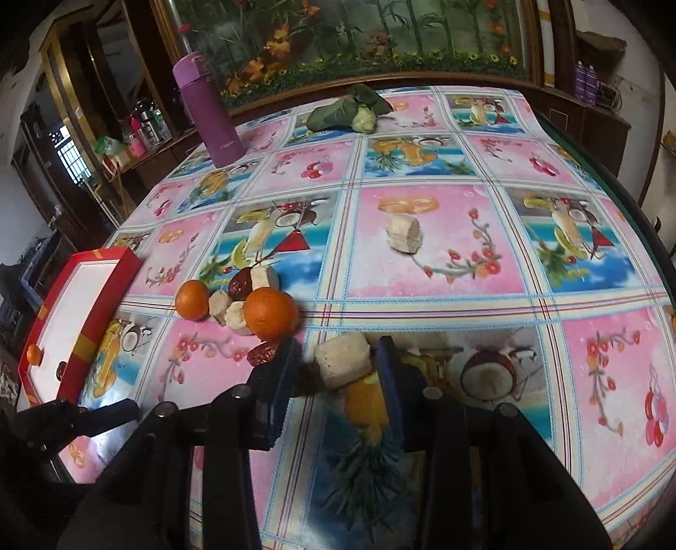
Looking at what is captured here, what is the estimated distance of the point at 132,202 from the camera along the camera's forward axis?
1507 mm

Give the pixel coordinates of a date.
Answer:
(264,353)

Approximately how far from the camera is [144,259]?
0.266m

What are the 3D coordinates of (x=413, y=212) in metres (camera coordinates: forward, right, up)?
(0.201, 0.064, 0.054)

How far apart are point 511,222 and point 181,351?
0.273 m

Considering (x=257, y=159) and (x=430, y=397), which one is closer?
(x=430, y=397)

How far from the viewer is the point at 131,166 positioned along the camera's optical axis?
119.4 centimetres

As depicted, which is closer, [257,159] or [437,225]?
[437,225]

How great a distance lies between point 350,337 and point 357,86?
364 mm

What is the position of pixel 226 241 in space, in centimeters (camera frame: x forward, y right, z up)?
(23.7, -10.6, 3.6)

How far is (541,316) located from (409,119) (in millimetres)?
361

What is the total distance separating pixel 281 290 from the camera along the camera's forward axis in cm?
17.9

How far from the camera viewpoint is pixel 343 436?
109mm

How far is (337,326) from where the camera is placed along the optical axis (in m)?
0.151

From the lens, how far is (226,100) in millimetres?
1056

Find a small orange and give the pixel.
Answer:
(33, 353)

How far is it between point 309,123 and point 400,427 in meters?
0.426

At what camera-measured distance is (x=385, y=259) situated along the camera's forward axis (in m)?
0.176

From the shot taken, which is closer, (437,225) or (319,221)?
(437,225)
